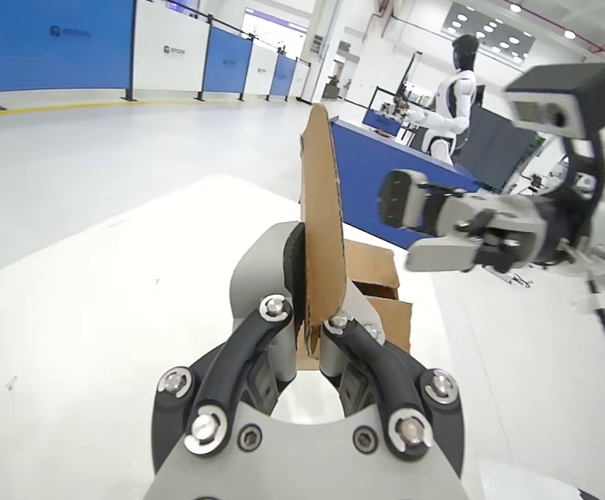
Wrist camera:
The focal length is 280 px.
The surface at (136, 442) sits 0.22 m from the camera.
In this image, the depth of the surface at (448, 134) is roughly 2.11 m.
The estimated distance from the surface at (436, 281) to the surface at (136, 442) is 2.08 m.
